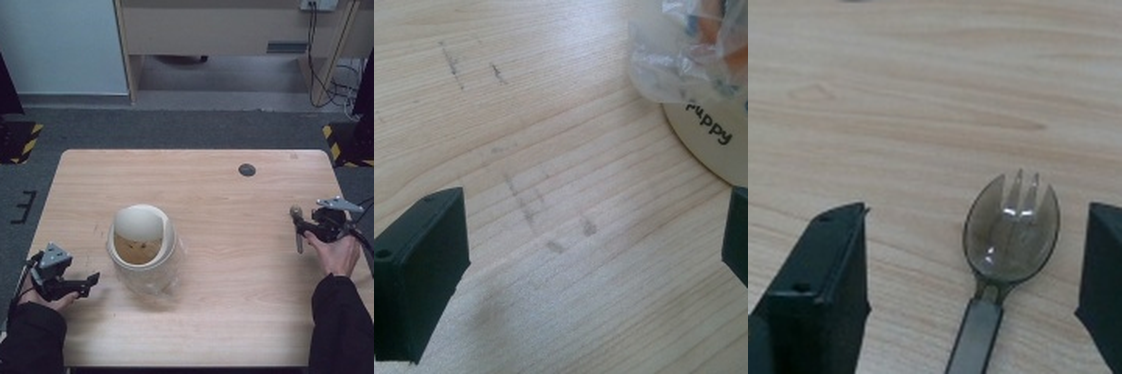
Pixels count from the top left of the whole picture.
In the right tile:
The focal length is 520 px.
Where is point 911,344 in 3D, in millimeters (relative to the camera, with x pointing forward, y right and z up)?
(155, -7, -48)

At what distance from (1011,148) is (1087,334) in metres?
0.08

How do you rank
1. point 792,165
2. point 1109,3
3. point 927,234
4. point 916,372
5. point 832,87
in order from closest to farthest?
point 916,372 → point 927,234 → point 792,165 → point 832,87 → point 1109,3

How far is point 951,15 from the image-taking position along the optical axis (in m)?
0.26

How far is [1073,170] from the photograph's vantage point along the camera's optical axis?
0.651 ft

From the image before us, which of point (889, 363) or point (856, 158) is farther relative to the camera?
point (856, 158)

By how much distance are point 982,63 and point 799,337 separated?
0.619 feet

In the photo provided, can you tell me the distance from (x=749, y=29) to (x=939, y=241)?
157mm

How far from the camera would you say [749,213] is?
18.7 cm

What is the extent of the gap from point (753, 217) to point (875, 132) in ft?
0.19

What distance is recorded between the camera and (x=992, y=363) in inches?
5.96

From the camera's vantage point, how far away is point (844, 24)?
25.9 centimetres

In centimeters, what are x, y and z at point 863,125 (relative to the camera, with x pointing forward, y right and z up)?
(21.5, -3.0, 2.5)

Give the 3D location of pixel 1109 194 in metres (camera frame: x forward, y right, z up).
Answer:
(0.191, 0.064, -0.003)

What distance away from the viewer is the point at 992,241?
167mm

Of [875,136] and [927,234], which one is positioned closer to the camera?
[927,234]

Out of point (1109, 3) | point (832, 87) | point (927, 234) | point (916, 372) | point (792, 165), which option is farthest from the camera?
point (1109, 3)

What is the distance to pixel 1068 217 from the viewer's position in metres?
0.18

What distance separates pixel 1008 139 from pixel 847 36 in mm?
100

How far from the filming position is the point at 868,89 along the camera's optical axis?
22.9 cm

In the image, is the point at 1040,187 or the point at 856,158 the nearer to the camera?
the point at 1040,187

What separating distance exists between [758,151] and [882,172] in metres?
0.05

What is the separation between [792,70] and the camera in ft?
0.78
